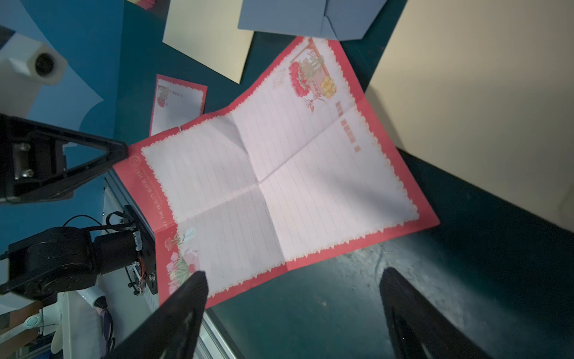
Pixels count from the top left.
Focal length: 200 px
Say whether the arm needs to shift left or right to align with the envelope at x=339, y=20.
Answer: right
would 53 millimetres of forward travel leave the gripper short of the paper at x=279, y=183
(Y/N)
Answer: Y
How far ahead of the fingertips is the envelope at x=339, y=20, measured along the gripper's pointing direction?
Answer: roughly 119 millimetres
How far to the left or right of where the gripper is pointing is the paper at x=279, y=183?
Answer: left 8 millimetres
